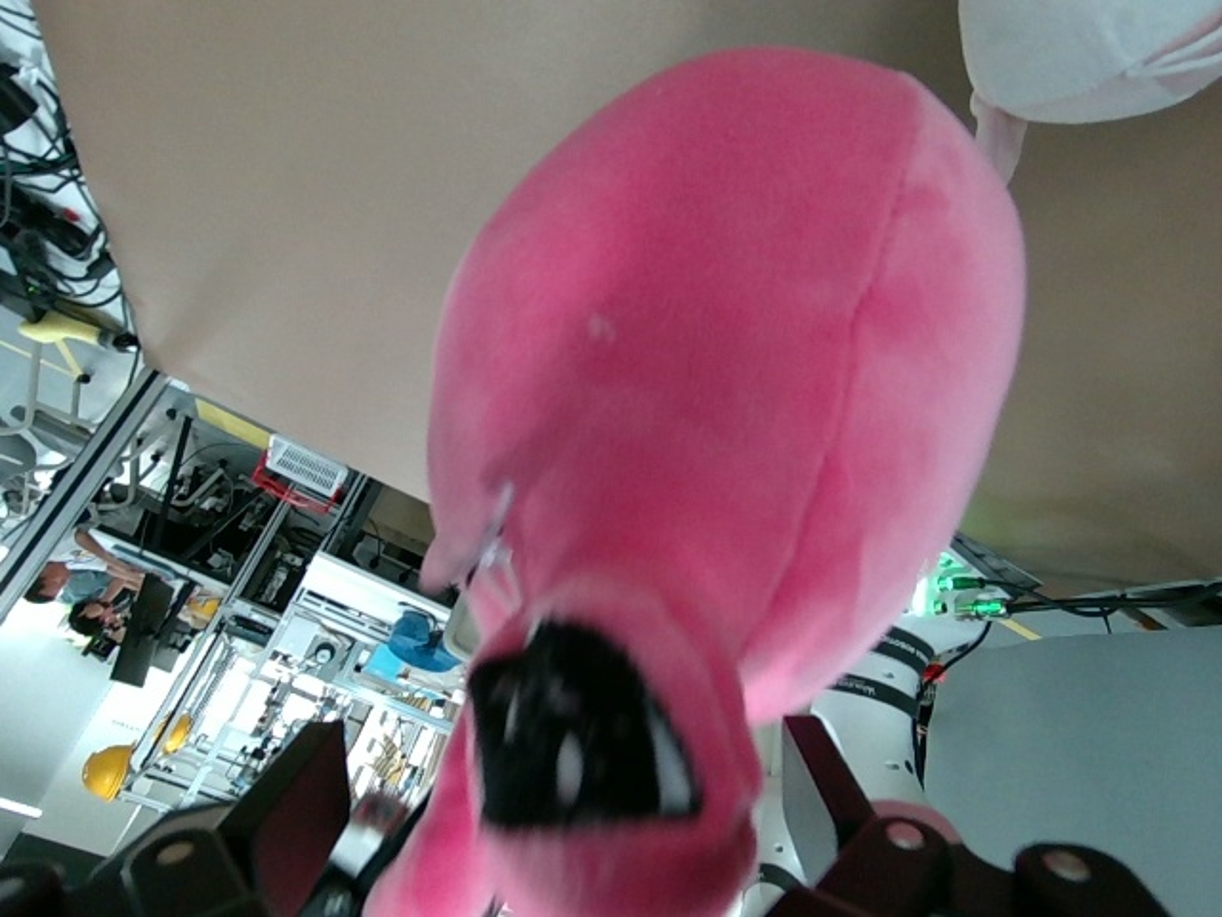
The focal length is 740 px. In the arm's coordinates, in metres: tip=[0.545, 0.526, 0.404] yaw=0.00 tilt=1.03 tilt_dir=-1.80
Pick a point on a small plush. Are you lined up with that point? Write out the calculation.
Small plush: at (728, 344)
Spot straight below the gripper: above the picture
Gap right in the picture ≈ 0.007 m
Gap up in the picture ≈ 0.022 m (as if seen from straight overhead; perspective puts the point's pixel below the landing spot)
Picture right, in the arm's axes = (cos(yaw), sin(yaw)) = (cos(0.00), sin(0.00)) = (1.000, 0.000)
Picture up, in the arm's axes = (-sin(yaw), cos(yaw)) = (0.000, 1.000)
Move = gap right × picture right + gap up × picture up = 0.007 × (1.000, 0.000) + 0.022 × (0.000, 1.000) = (0.007, 0.022) m
New position = tip + move = (0.545, 0.526) + (0.007, 0.022) = (0.552, 0.548) m
Length of the move = √(0.007² + 0.022²) = 0.023 m
Lined up (within 0.02 m)? 0.023 ≥ 0.02, so no
